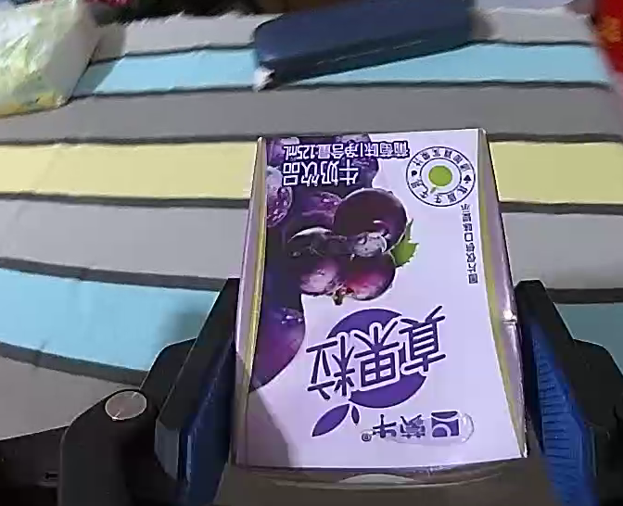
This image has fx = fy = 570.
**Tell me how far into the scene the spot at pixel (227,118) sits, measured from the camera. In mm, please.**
334

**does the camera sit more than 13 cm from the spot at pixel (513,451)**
No.

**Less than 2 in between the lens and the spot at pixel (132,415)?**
No.

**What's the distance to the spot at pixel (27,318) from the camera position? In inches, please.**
10.1

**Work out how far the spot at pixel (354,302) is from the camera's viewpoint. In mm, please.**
100

